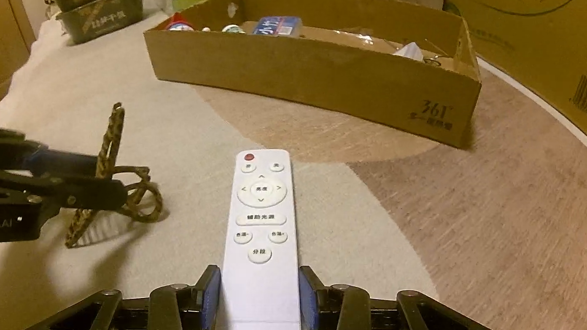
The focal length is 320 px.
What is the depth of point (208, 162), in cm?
23.9
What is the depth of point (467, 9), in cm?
33.0
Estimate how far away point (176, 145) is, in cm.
25.8
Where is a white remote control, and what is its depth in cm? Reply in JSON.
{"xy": [258, 312], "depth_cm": 12.7}
